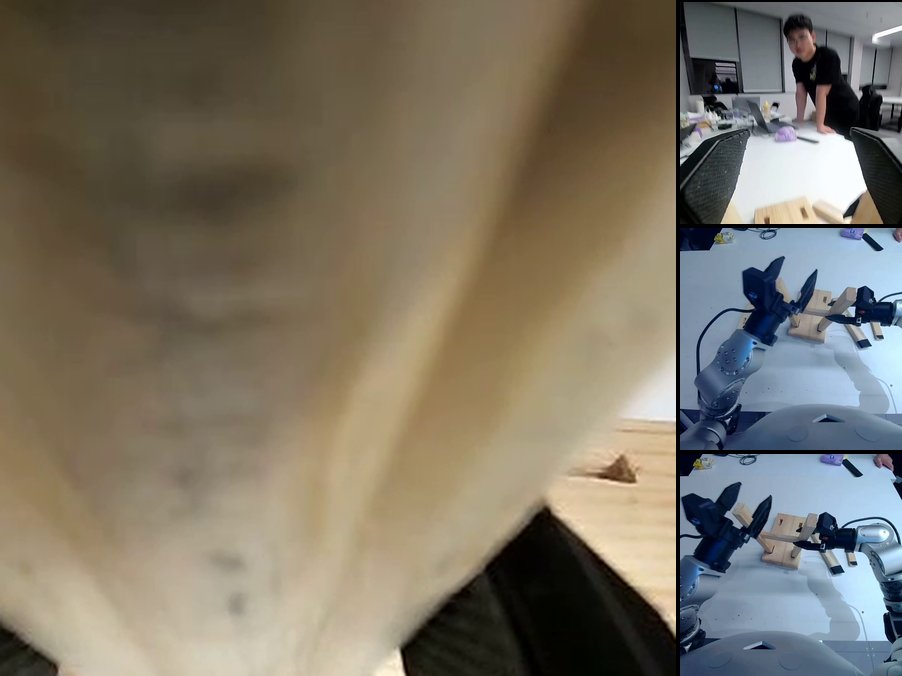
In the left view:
What's the distance to the held leg near (217, 251) from the camera position, in cm? Digits only.

4.9

Determine the distance from point (471, 23) to the held leg near (217, 251). In cm, please. Digits only.

2.3

the depth at point (141, 41), in cm? Digits only.

4.6

what is distance of point (522, 641) to the camera
In cm, please. Digits only.

5.6

camera to point (52, 110) distance pls
In cm, please. Digits only.

4.7

point (318, 54) further than 2 cm from cam
True or false?

True.

